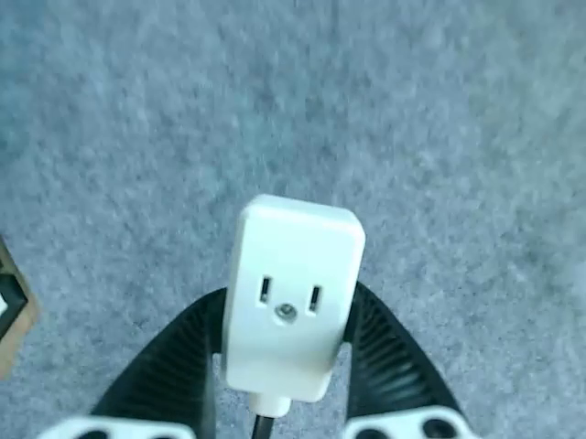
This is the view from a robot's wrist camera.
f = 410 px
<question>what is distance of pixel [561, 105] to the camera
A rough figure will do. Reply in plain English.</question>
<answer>The scene depth at pixel [561, 105] is 19 cm.</answer>
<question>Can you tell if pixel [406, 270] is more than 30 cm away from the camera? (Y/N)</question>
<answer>N</answer>
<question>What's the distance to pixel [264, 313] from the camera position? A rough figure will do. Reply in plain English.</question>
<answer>Along the camera's viewing axis, pixel [264, 313] is 10 cm out.</answer>
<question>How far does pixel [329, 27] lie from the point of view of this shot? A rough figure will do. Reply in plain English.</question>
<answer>Pixel [329, 27] is at a depth of 17 cm.</answer>
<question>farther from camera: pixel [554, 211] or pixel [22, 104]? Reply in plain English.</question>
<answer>Between pixel [554, 211] and pixel [22, 104], the greater distance from the camera belongs to pixel [554, 211].</answer>
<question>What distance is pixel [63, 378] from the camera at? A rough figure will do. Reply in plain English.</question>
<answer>Along the camera's viewing axis, pixel [63, 378] is 17 cm out.</answer>
